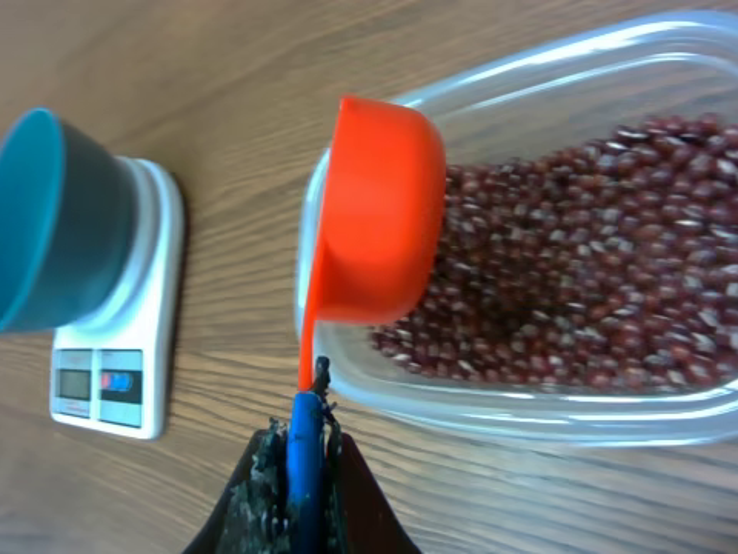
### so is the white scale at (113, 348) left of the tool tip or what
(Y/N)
Y.

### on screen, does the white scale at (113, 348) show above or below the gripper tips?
Above.

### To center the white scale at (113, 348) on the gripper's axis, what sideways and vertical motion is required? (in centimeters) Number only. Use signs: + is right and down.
[-15.9, 13.9]

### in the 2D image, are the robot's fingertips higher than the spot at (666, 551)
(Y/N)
Y.

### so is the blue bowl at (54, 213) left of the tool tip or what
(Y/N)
Y.

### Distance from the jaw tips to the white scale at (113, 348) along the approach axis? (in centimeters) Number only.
25.1

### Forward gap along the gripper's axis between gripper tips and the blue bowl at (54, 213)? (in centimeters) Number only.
21.7

